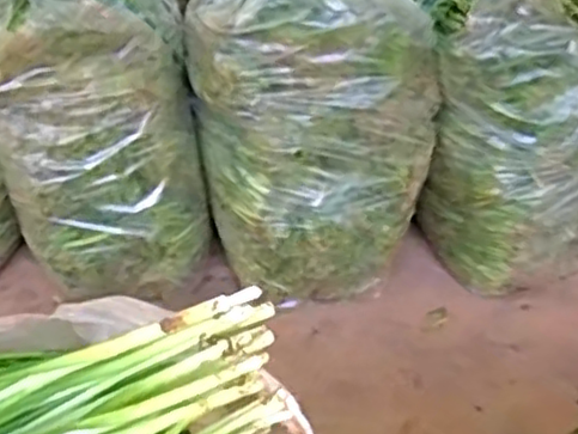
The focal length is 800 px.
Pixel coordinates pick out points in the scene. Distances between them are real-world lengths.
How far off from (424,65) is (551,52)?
173mm

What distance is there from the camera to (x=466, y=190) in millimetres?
1224

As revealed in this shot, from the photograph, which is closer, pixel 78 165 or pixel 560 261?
pixel 78 165

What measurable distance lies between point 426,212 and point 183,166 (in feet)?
1.341

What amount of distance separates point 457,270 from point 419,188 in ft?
0.542

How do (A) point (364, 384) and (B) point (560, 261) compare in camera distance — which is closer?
(A) point (364, 384)

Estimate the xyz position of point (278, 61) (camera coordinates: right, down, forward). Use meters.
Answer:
(-0.015, -0.212, 1.095)

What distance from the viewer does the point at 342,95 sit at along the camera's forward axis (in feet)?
3.756

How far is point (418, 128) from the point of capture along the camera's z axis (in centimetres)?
120.6

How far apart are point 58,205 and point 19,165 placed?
0.076 metres

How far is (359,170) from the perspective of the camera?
1.189m

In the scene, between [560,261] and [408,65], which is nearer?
[408,65]

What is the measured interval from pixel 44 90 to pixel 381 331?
0.615 m

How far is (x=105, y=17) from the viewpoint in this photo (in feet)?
3.473

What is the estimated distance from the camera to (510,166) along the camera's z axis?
1168 millimetres

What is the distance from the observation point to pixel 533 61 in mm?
1088

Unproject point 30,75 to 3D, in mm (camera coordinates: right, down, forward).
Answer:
(-335, -183, 1037)

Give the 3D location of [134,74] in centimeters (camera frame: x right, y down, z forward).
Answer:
(-21.3, -19.7, 110.6)

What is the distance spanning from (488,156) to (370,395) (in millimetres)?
387

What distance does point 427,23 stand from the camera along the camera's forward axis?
1134mm

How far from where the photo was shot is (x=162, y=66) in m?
1.139
